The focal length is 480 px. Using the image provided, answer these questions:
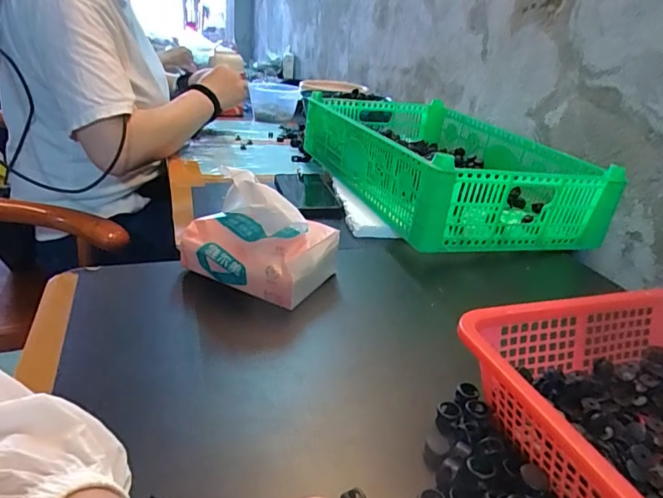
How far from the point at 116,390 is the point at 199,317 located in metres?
0.097

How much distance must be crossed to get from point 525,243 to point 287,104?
35.40 inches

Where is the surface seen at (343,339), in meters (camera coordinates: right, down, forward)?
(0.010, 0.078, 0.412)

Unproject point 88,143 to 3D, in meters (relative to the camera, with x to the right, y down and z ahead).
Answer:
(-0.368, -0.159, 0.725)

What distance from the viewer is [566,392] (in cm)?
34.7

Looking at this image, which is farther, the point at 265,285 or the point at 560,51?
the point at 560,51

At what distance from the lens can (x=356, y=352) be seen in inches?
15.70

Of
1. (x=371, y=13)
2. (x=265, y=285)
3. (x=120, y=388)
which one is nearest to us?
(x=120, y=388)

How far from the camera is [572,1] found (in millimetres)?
737

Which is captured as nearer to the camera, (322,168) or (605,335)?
(605,335)

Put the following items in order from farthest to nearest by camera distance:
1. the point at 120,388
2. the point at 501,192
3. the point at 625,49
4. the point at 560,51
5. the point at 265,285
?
1. the point at 560,51
2. the point at 625,49
3. the point at 501,192
4. the point at 265,285
5. the point at 120,388

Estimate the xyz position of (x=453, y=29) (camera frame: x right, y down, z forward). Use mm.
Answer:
(262, -472, 1031)

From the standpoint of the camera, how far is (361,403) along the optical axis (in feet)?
1.154

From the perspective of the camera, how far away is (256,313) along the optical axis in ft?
1.450

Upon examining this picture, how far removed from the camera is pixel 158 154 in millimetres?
782

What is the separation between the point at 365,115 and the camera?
958 millimetres

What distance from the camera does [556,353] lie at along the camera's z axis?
1.176ft

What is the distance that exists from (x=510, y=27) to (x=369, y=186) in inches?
17.27

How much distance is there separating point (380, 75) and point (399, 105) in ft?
1.635

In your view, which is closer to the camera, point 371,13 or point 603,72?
point 603,72

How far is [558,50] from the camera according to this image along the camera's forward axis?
0.759 m

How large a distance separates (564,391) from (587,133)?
517mm

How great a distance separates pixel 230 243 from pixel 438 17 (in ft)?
2.983
